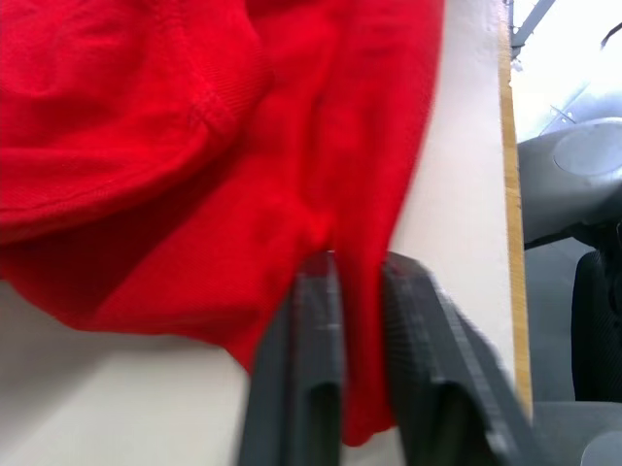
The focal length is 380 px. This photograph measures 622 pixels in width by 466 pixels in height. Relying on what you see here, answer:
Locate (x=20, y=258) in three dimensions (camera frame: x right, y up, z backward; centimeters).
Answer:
(-6.5, -0.6, -8.4)

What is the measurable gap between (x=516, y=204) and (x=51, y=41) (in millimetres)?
154

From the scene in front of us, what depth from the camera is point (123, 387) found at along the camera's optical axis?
0.095 m

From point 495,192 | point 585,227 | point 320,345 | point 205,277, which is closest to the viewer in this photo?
point 320,345

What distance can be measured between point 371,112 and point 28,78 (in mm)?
97

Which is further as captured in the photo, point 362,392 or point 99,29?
point 99,29

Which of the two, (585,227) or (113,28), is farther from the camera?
(585,227)

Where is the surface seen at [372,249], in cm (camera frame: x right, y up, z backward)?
(1.3, -0.4, -8.3)

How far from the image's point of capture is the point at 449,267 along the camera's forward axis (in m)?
0.114

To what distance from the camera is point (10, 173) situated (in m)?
0.080

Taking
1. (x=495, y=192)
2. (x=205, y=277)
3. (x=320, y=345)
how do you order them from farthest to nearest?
(x=495, y=192)
(x=205, y=277)
(x=320, y=345)

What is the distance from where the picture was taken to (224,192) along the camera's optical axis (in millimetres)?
105

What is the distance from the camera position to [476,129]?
13.8cm

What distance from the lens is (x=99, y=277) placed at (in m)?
0.090

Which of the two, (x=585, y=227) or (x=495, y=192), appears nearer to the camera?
(x=495, y=192)

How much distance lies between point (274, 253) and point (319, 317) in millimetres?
32

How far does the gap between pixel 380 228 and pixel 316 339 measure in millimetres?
35

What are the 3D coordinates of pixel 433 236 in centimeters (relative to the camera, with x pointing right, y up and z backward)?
(3.8, -0.1, -11.8)

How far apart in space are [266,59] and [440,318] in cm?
8.6

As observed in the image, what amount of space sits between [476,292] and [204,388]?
80 millimetres

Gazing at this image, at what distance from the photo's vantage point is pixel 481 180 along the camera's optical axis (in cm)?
12.8

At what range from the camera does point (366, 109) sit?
4.54 inches

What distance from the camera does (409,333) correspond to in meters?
0.064
